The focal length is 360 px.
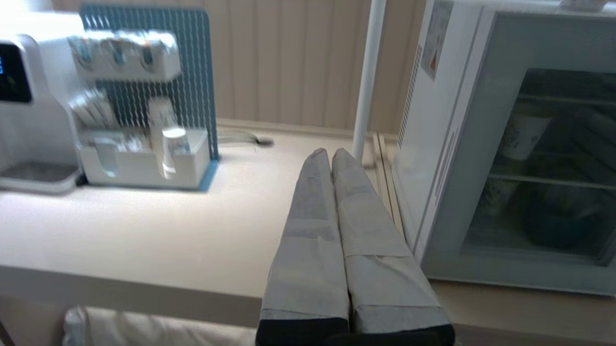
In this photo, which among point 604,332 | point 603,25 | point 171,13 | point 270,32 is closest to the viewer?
point 603,25

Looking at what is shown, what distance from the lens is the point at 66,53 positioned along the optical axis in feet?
2.632

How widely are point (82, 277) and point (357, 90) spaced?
0.876 metres

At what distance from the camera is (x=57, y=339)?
0.927m

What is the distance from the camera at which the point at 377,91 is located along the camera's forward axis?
1143mm

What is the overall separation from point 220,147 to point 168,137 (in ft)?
0.919

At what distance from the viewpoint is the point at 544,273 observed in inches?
25.52

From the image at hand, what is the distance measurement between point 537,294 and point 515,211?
17.8 centimetres

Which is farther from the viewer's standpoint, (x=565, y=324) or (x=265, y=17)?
(x=265, y=17)

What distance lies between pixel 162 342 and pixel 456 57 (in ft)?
3.072

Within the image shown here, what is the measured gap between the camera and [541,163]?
0.765 m

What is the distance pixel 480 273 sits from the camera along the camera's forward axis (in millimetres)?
656

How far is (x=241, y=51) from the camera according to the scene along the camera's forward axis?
3.653ft

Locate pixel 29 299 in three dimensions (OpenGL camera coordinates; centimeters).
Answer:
(-55.4, -25.1, -69.9)

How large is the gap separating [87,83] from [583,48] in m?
0.988

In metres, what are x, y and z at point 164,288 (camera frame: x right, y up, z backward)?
(-0.254, -0.206, -0.631)

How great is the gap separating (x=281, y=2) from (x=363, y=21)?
0.235 m

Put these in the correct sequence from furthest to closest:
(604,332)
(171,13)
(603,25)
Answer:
(171,13) > (604,332) > (603,25)

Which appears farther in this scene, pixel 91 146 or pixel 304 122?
pixel 304 122

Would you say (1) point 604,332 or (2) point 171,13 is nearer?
(1) point 604,332

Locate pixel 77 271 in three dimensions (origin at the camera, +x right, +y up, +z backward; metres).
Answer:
(-0.423, -0.181, -0.650)

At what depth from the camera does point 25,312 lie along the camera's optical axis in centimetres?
83.6

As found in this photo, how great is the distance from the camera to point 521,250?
0.696 meters
